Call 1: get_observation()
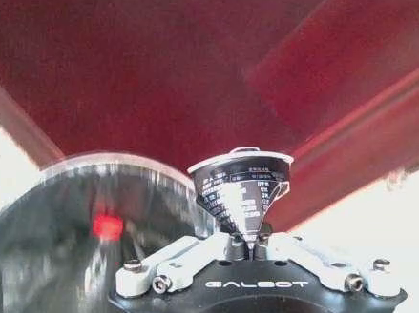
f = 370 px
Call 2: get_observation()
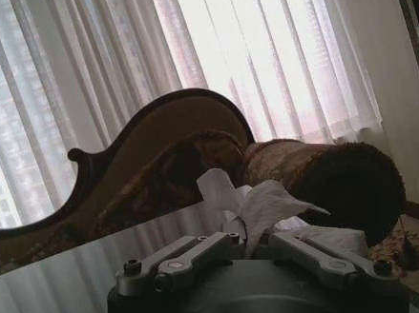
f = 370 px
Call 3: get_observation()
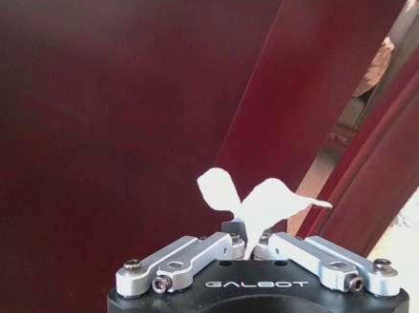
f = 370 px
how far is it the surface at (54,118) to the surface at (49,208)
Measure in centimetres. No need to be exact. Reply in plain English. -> It comes to 24 cm.
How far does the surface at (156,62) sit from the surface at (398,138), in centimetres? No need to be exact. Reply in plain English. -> They're about 50 cm apart.
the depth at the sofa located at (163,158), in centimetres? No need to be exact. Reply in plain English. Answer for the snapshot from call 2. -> About 150 cm.
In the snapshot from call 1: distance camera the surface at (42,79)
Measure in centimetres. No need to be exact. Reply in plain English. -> Close to 54 cm.
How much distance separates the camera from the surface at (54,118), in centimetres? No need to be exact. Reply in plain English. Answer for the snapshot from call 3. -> Depth: 80 cm.
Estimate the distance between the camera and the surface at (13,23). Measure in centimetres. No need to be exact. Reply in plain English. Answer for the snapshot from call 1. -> Its depth is about 56 cm.
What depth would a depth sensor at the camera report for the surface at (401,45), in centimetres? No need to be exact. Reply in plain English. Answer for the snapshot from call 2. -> Close to 166 cm.
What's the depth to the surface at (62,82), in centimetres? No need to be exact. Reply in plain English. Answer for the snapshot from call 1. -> I'd estimate 56 cm.
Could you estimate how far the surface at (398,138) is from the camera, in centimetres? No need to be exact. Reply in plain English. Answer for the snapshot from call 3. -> Looks like 32 cm.
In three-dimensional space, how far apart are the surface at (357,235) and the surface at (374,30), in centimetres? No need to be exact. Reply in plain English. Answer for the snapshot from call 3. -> I'd say 38 cm.
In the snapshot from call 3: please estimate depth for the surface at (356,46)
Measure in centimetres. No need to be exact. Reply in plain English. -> 62 cm or so.
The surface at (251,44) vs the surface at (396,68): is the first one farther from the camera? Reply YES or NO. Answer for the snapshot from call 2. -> YES
